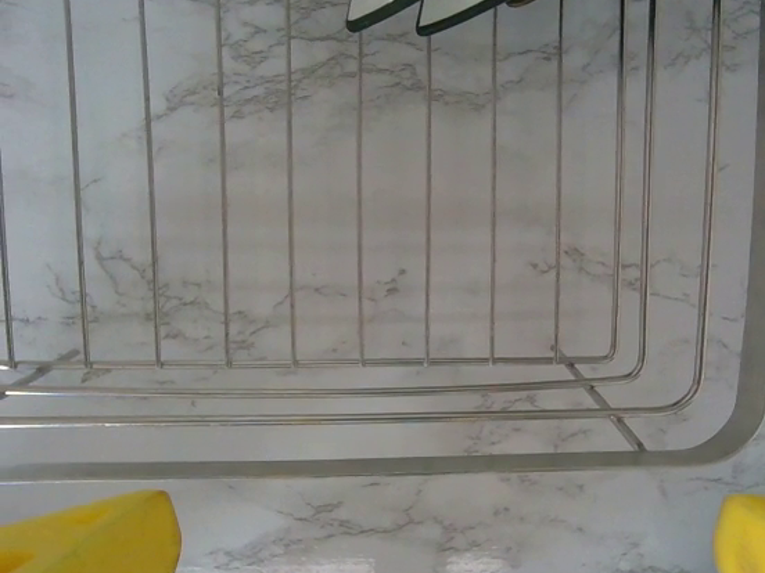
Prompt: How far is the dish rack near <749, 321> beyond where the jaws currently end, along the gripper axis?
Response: 9.4 centimeters or so.

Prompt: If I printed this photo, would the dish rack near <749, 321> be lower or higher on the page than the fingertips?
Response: The dish rack near <749, 321> is higher in the photo.

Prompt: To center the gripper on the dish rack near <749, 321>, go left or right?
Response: My answer: right.

